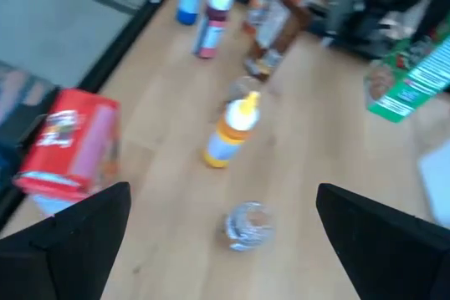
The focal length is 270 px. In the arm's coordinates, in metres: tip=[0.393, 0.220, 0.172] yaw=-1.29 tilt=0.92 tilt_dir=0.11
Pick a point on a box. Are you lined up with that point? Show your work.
Box: pixel (69, 167)
Going straight down, the gripper lands at: (170, 263)
Offset right in the image ≈ -0.077 m
Offset up in the image ≈ 0.033 m
Image right, in the arm's axes = (cos(yaw), sin(yaw)) = (cos(-1.29), sin(-1.29)) = (0.277, -0.961)
Image up, in the arm's axes = (-sin(yaw), cos(yaw)) = (0.961, 0.277)
Move = offset right × image right + offset up × image up = -0.077 × (0.277, -0.961) + 0.033 × (0.961, 0.277) = (0.010, 0.083) m
New position = tip + move = (0.393, 0.220) + (0.010, 0.083) = (0.403, 0.303) m
Distance to move = √(0.010² + 0.083²) = 0.084 m
Lined up (within 0.02 m)? 0.084 ≥ 0.02, so no
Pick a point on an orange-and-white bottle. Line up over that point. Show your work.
Orange-and-white bottle: pixel (238, 120)
Going straight down, the gripper lands at: (170, 263)
Offset right in the image ≈ 0.046 m
Offset up in the image ≈ 0.114 m
Image right, in the arm's axes = (cos(yaw), sin(yaw)) = (cos(-1.29), sin(-1.29)) = (0.277, -0.961)
Image up, in the arm's axes = (-sin(yaw), cos(yaw)) = (0.961, 0.277)
Move = offset right × image right + offset up × image up = 0.046 × (0.277, -0.961) + 0.114 × (0.961, 0.277) = (0.122, -0.013) m
New position = tip + move = (0.393, 0.220) + (0.122, -0.013) = (0.515, 0.207) m
Distance to move = √(0.122² + (-0.013)²) = 0.123 m
Lined up already (within 0.02 m)? 0.123 ≥ 0.02, so no
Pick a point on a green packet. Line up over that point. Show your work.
Green packet: pixel (426, 63)
Going straight down, the gripper lands at: (170, 263)
Offset right in the image ≈ 0.234 m
Offset up in the image ≈ 0.176 m
Image right, in the arm's axes = (cos(yaw), sin(yaw)) = (cos(-1.29), sin(-1.29)) = (0.277, -0.961)
Image up, in the arm's axes = (-sin(yaw), cos(yaw)) = (0.961, 0.277)
Move = offset right × image right + offset up × image up = 0.234 × (0.277, -0.961) + 0.176 × (0.961, 0.277) = (0.234, -0.176) m
New position = tip + move = (0.393, 0.220) + (0.234, -0.176) = (0.627, 0.044) m
Distance to move = √(0.234² + (-0.176)²) = 0.293 m
Lined up already (within 0.02 m)? 0.293 ≥ 0.02, so no
